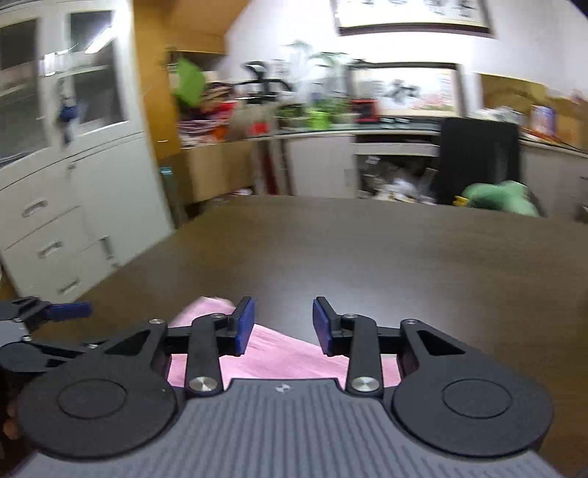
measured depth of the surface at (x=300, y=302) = 309 millimetres
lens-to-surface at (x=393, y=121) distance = 1515 millimetres
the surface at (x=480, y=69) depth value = 1254 millimetres
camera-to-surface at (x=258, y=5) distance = 1702 millimetres
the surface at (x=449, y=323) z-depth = 233 millimetres
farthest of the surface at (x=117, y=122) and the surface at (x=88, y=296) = The surface at (x=117, y=122)
